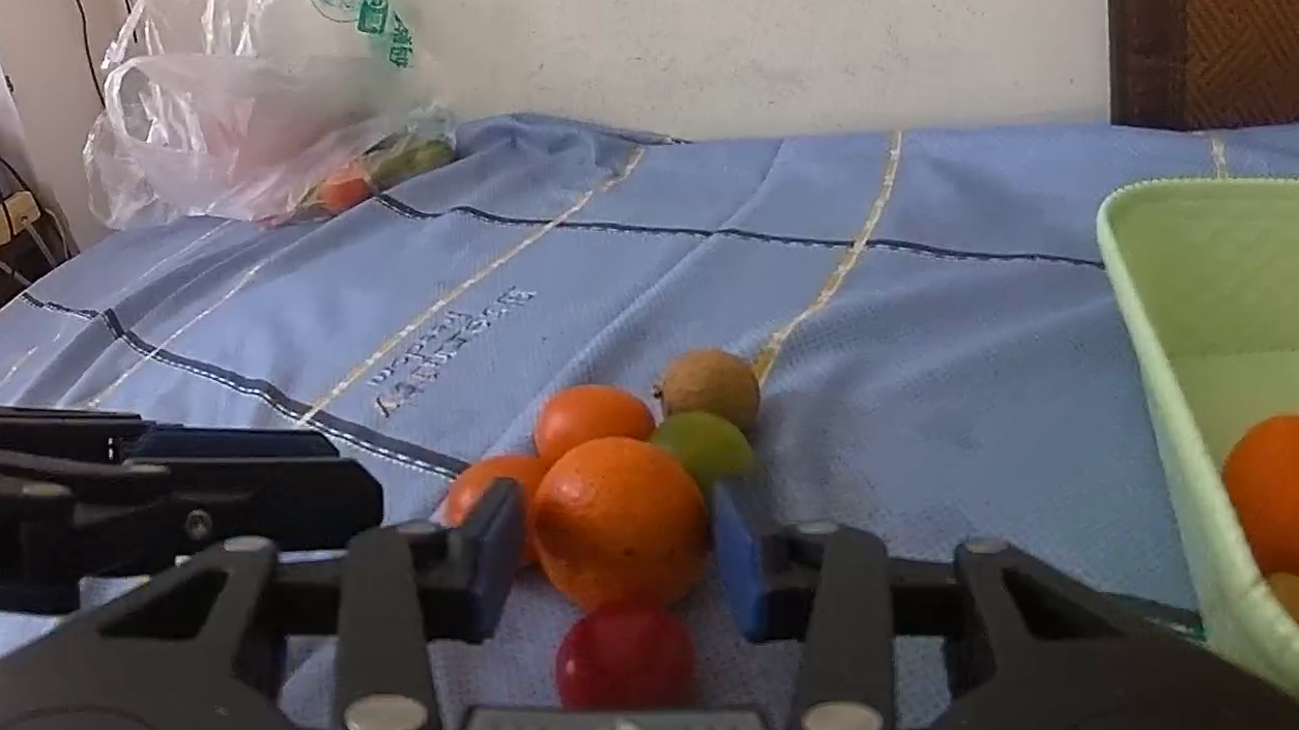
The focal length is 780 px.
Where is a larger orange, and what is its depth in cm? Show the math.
Location: (616, 509)
Endpoints: (615, 437), (626, 602)
Size in pixels = sqrt((626 - 615)^2 + (602 - 437)^2) = 165 px
Real size ≈ 3.2 cm
Distance from the camera = focal length * real size / size in pixels = 780 * 3.2 / 165 = 15.1 cm
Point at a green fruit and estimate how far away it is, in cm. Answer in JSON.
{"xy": [709, 444], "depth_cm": 18.1}
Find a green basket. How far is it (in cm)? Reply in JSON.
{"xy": [1249, 290], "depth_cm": 17.3}
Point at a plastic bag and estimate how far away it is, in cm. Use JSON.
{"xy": [265, 85], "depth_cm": 42.0}
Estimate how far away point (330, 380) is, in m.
0.29
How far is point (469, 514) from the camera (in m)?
0.12
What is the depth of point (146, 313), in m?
0.40
